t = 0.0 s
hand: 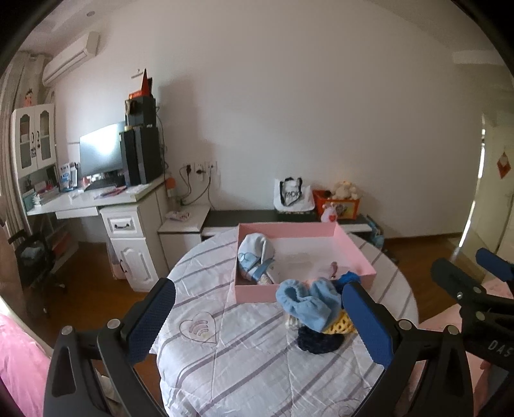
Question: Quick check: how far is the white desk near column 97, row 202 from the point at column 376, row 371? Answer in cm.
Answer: approximately 158.8 cm

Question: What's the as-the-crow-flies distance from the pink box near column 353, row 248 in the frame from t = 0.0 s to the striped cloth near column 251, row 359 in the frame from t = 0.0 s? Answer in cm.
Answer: approximately 39.8 cm

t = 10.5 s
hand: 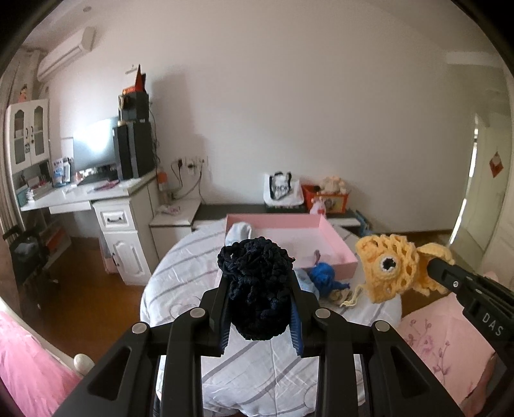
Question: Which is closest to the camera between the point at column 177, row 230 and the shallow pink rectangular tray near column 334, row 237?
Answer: the shallow pink rectangular tray near column 334, row 237

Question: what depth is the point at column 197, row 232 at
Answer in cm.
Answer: approximately 59.2 cm

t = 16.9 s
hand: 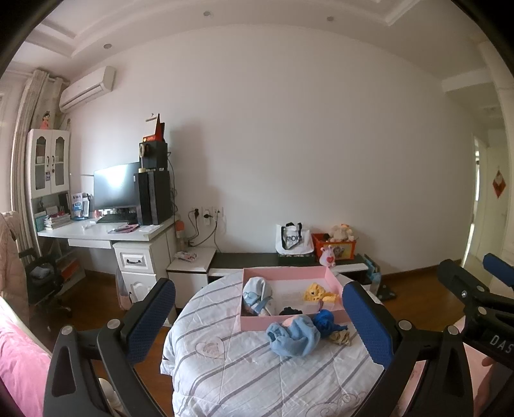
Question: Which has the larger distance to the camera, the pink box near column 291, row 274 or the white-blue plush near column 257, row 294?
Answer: the pink box

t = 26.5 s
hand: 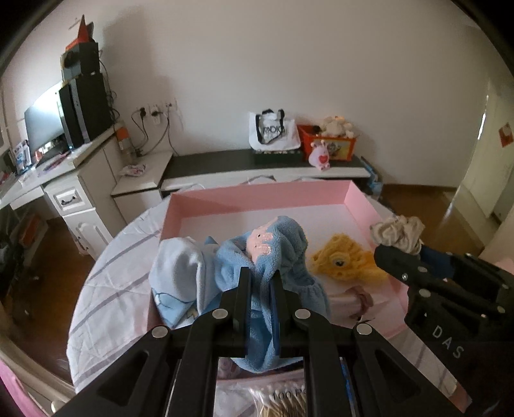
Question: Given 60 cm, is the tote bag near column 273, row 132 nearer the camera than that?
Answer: nope

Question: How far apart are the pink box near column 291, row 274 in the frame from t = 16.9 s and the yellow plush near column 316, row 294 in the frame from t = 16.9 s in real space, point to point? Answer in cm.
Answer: approximately 16.4 cm

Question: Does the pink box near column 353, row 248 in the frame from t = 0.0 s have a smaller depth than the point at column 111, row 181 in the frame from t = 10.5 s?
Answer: yep

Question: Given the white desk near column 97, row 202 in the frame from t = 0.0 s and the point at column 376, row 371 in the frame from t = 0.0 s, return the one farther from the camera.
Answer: the white desk near column 97, row 202 in the frame from t = 0.0 s

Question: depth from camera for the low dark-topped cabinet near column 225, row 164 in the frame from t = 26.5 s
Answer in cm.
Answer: approximately 114.0 cm

